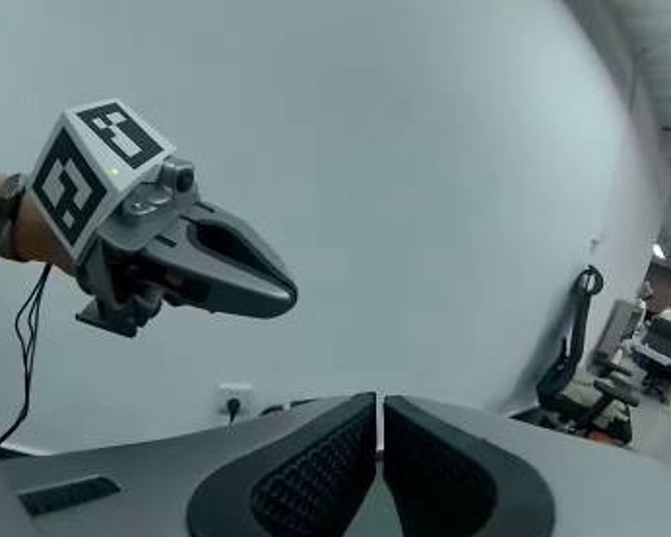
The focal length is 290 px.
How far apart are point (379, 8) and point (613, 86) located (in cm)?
154.3

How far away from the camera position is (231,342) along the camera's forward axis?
0.762m

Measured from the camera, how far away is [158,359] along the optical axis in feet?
2.303

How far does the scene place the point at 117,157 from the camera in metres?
0.159

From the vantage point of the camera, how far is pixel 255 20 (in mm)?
517

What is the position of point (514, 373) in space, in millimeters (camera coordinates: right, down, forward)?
(1006, 619, 1441)

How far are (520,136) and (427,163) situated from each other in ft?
1.503

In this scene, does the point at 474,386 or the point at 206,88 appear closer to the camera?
the point at 206,88

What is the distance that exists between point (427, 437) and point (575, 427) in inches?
66.22

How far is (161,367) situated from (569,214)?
1753 millimetres

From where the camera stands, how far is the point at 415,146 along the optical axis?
757 millimetres

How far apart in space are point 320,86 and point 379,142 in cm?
20.6

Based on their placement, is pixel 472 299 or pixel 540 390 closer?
pixel 472 299

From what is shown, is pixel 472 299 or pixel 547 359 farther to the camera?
pixel 547 359

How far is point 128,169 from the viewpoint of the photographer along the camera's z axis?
0.164 metres

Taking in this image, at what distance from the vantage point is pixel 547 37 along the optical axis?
2.537 feet

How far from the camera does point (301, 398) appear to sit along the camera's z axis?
91.6cm

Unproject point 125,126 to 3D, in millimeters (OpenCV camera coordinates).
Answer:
(-154, -98, 178)

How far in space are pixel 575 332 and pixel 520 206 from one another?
91.3 cm

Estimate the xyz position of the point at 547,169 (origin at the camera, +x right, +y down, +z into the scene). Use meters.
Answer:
(0.886, -0.416, 0.995)

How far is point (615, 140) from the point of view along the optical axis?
1.164m

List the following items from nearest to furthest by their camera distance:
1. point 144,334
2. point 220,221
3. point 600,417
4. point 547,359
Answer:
point 220,221
point 144,334
point 600,417
point 547,359

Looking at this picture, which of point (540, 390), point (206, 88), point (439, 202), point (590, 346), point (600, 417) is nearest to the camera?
point (206, 88)
